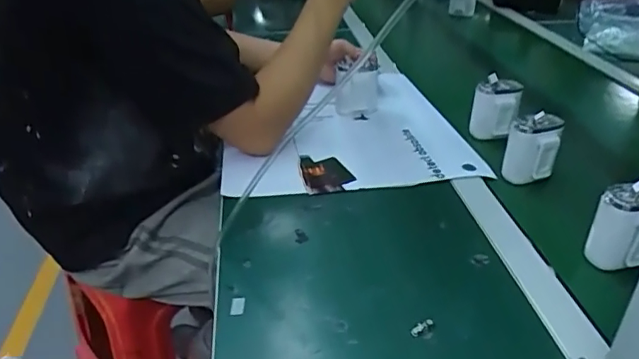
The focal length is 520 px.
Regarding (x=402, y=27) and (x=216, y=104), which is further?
(x=402, y=27)

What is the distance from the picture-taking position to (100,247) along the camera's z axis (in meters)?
0.80

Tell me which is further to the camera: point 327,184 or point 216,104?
point 216,104

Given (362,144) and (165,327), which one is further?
(165,327)

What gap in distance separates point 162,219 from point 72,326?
51.2 centimetres

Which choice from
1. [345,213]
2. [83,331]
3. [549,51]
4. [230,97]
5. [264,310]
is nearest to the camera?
[264,310]

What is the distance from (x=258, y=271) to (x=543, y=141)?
37.9 cm

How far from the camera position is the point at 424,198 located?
0.63 meters

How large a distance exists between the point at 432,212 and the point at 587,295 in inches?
7.21

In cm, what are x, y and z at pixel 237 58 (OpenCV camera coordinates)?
(-10.6, -15.8, 67.8)

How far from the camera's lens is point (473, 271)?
533 mm

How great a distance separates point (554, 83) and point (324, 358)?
1.53 metres

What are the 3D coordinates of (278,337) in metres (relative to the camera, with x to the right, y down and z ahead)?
(-0.036, 0.141, 0.466)

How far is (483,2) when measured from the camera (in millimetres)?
1525

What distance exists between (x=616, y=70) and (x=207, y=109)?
0.94 meters

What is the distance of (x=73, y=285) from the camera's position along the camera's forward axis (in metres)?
1.09

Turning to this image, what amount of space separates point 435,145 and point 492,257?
30.1 centimetres

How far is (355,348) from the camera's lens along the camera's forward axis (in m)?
0.46

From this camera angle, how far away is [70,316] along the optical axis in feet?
3.71

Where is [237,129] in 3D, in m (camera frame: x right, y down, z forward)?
(-0.112, -0.069, 0.717)

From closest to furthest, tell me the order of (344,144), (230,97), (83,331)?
(230,97), (344,144), (83,331)

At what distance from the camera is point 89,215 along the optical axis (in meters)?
0.78

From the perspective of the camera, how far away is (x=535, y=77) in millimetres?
1679
